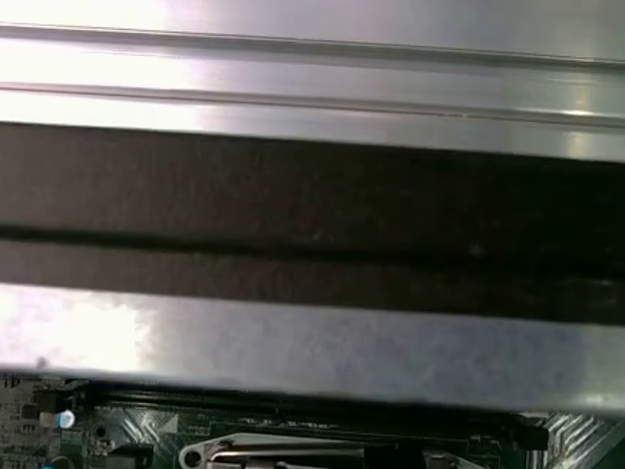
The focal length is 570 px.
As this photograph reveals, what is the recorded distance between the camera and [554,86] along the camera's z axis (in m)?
0.22

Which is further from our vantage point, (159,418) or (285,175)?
(159,418)

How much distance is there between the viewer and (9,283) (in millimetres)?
44

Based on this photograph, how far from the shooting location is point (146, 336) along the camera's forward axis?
42 mm

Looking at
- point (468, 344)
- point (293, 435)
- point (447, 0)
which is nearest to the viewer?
point (468, 344)

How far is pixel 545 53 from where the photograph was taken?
215 millimetres

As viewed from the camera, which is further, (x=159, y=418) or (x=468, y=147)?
(x=468, y=147)

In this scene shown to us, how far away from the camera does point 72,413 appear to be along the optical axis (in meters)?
0.19

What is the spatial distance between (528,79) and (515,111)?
13 millimetres

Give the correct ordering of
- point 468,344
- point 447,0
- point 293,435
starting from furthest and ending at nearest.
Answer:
1. point 447,0
2. point 293,435
3. point 468,344

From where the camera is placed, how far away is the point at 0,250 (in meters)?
0.04

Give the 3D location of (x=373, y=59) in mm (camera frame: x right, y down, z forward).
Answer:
(24, -69, 223)

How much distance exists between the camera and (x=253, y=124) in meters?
0.23

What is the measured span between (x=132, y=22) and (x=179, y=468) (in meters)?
0.17

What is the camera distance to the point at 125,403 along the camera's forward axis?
0.633 feet

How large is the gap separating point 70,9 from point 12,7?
0.02 meters

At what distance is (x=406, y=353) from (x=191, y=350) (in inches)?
0.61

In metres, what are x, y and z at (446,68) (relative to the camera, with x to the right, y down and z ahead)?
(0.053, -0.065, 0.220)

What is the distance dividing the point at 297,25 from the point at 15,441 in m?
0.18

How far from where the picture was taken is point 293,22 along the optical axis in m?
0.23

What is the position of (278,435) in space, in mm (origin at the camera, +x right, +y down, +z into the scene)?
(-11, 66, 186)

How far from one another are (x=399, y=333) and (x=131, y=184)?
22 millimetres

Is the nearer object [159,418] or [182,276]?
[182,276]
